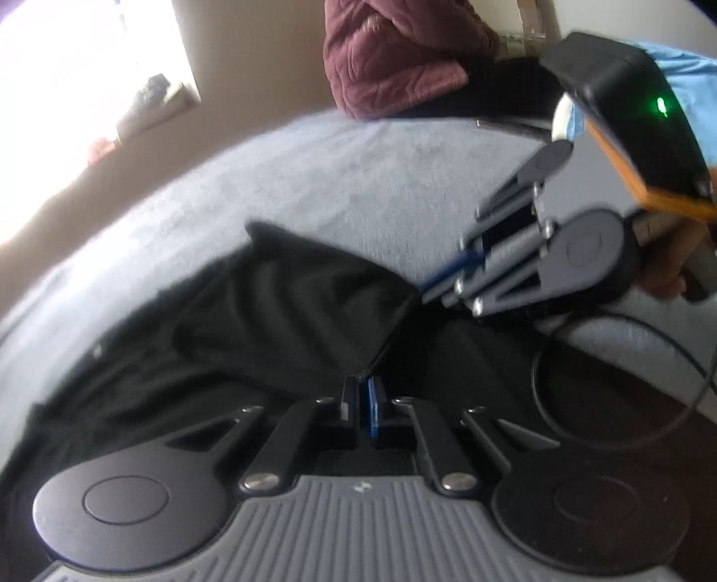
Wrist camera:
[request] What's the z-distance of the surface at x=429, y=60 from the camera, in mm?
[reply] 536mm
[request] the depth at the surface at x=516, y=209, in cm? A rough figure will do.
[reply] 14cm
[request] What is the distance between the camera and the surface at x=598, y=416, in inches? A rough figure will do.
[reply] 5in
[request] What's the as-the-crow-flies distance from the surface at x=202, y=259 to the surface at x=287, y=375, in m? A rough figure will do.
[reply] 0.22m
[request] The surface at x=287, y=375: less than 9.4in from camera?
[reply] yes
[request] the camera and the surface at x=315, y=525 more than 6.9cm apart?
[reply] no
